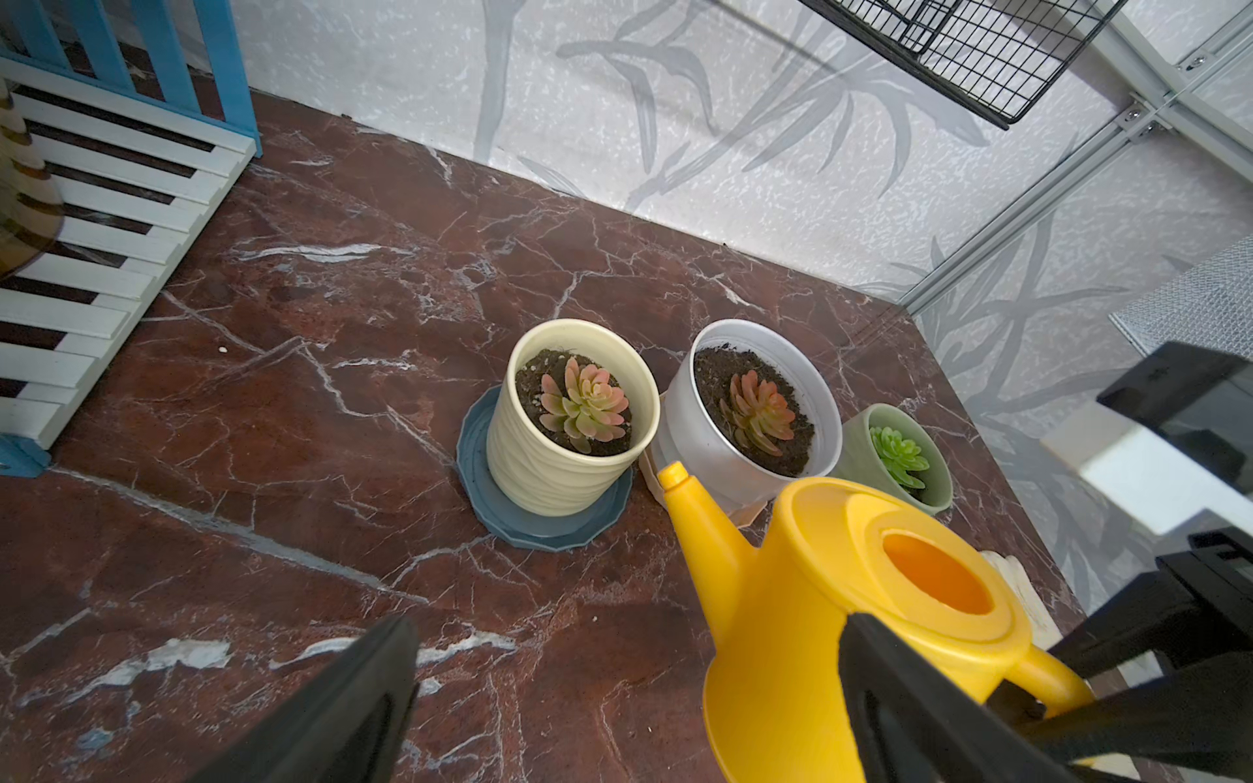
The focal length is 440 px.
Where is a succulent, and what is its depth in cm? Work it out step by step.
Pixel: (759, 414)
Endpoints: (729, 396), (792, 437)
Apparent size = sqrt((792 - 729)**2 + (437 - 396)**2) = 75 px
Actual size ~ 5.7 cm
Distance from the camera = focal length * actual size / apparent size = 440 * 5.7 / 75 = 33.4 cm
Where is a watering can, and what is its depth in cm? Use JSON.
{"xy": [855, 552], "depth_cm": 16.8}
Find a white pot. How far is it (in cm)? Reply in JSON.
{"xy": [550, 479], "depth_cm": 27.0}
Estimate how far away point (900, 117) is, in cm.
58.5
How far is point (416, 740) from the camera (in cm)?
23.6
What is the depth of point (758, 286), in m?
0.640
